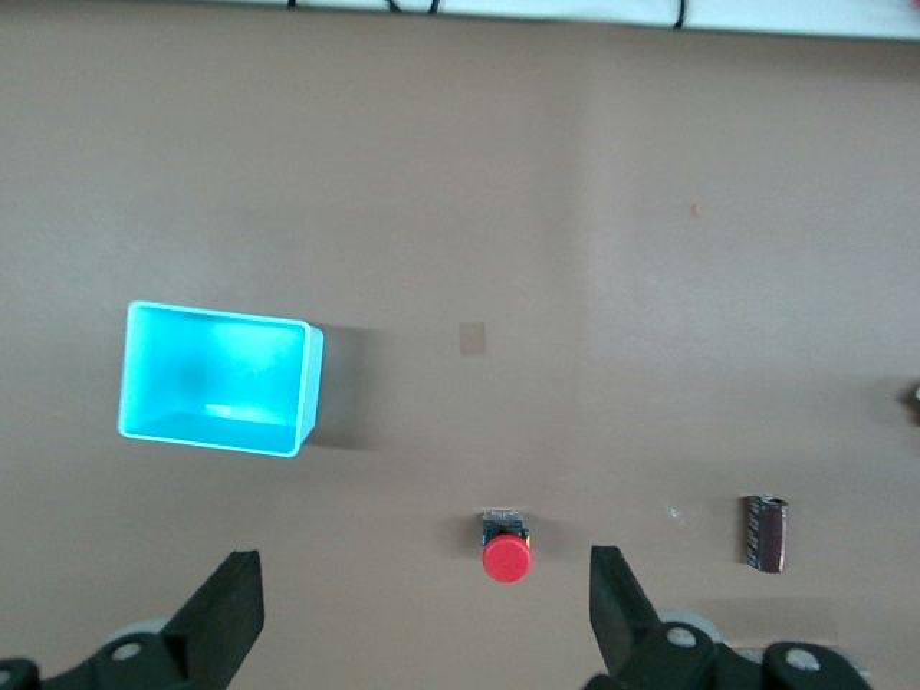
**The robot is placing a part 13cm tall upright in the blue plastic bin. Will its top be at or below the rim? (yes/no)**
no

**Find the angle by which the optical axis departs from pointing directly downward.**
~2°

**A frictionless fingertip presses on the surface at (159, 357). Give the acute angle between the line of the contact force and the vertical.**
~82°

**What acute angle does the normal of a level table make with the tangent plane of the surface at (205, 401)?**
~86°

